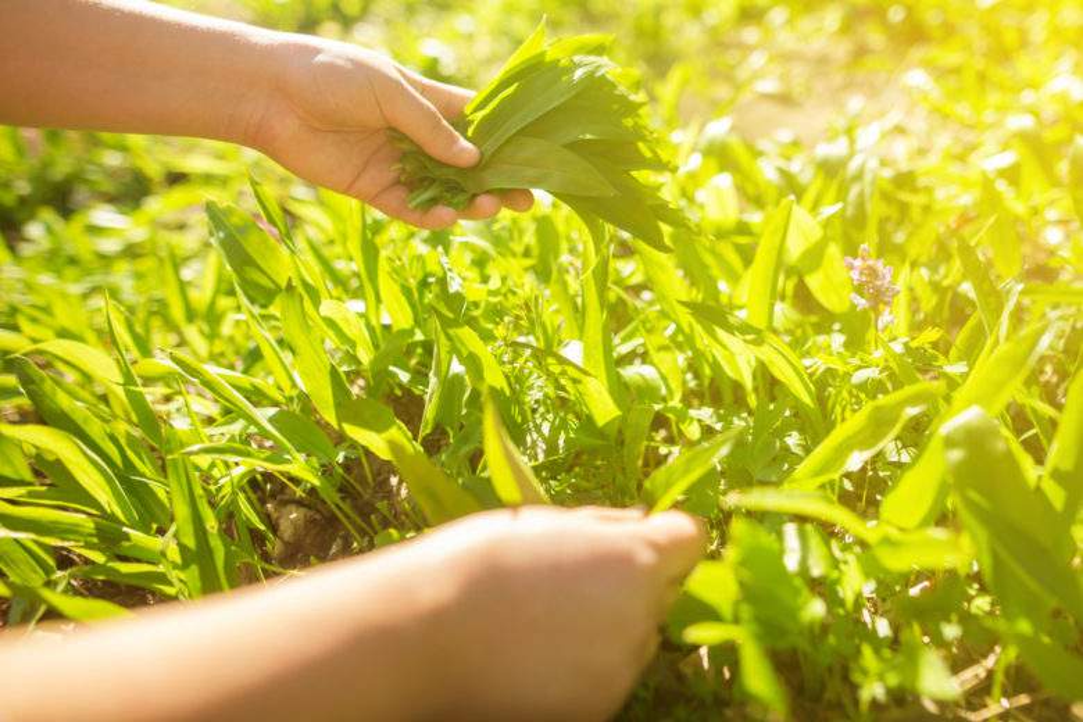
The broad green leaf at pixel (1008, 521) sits 60.0 centimetres from the camera.
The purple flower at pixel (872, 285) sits 75.8 centimetres from the camera.
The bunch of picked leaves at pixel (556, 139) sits 77.5 centimetres from the camera.
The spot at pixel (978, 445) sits 59.7 centimetres from the camera.
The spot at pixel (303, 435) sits 75.6 centimetres from the camera.
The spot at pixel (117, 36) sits 81.5 centimetres from the camera.
